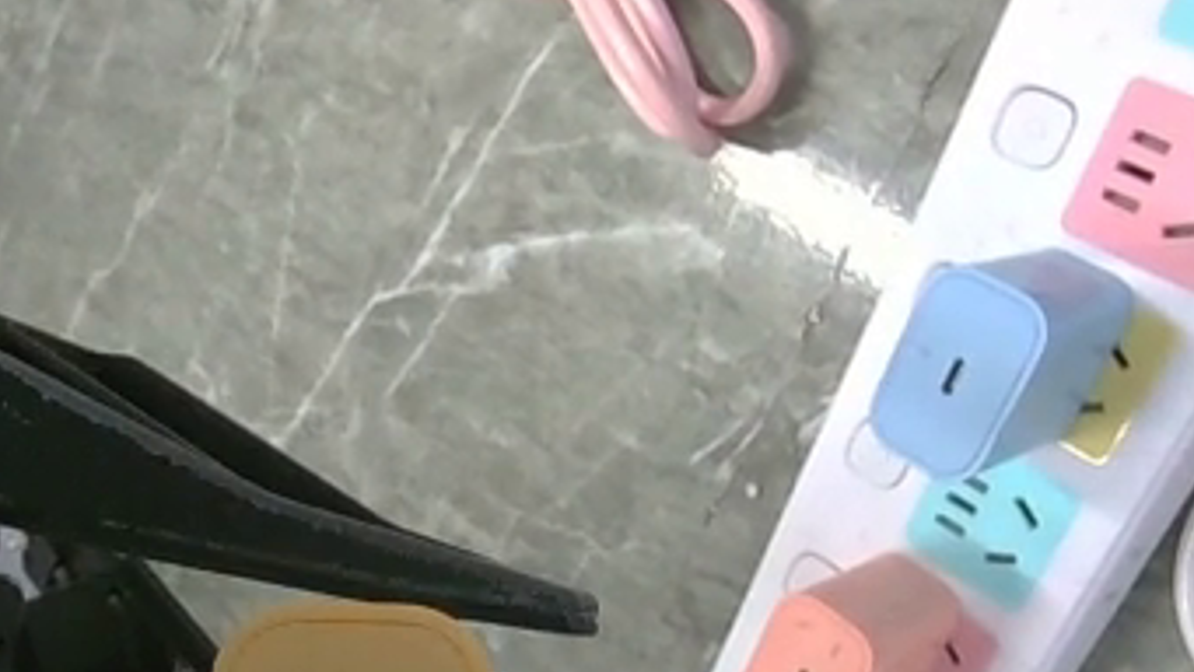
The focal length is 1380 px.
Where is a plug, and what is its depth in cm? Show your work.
Location: (1010, 341)
Opposite edges: (938, 478), (1053, 250)
Size in the image = sqrt((1053 - 938)^2 + (478 - 250)^2) = 255 px
Physical size ≈ 5.4 cm
Distance from the camera = focal length * physical size / size in the image = 1380 * 5.4 / 255 = 29.2 cm
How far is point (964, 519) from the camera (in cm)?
32.9
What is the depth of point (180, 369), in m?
0.633
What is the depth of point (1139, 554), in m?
0.316
